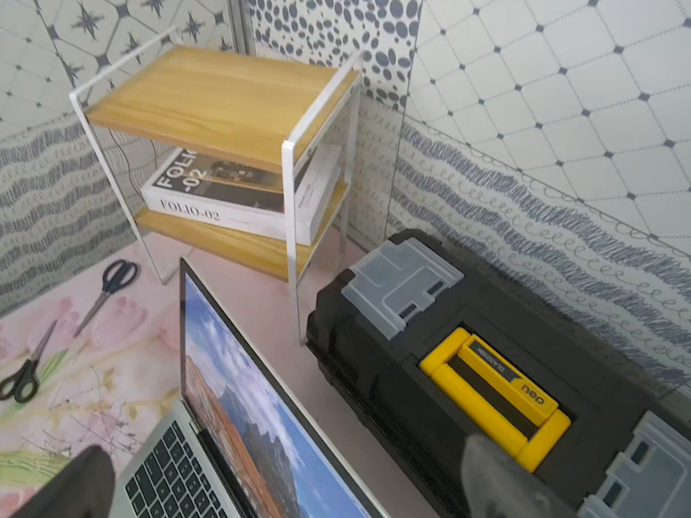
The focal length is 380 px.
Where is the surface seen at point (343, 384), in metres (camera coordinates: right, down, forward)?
(-0.006, 0.143, 0.476)

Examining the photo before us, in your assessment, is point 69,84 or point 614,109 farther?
point 69,84

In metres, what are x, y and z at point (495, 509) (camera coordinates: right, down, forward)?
(0.032, 0.051, 0.091)

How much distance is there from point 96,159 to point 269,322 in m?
0.432

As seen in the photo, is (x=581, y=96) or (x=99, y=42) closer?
(x=581, y=96)

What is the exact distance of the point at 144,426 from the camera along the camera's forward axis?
51.8 centimetres

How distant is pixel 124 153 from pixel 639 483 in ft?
2.696

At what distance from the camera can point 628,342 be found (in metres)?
0.505

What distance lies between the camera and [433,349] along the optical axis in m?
0.423

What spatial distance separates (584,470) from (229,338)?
31.7 centimetres

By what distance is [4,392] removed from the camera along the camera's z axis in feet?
1.722

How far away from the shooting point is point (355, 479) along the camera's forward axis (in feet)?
0.715

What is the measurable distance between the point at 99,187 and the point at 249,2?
0.438 m

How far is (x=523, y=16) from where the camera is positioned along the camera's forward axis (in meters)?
0.401

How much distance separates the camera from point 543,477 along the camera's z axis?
0.357 m

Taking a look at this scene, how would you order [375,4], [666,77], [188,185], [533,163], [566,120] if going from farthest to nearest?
[188,185] → [375,4] → [533,163] → [566,120] → [666,77]

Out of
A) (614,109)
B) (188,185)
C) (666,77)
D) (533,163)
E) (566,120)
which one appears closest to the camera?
(666,77)

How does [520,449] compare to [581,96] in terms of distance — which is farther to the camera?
[581,96]

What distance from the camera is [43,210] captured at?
2.012 ft

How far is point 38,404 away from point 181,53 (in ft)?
1.784

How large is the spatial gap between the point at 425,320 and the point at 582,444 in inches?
6.38

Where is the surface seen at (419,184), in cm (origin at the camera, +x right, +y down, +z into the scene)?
(10.8, -10.8, 60.9)

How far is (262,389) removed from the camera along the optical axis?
26.8cm
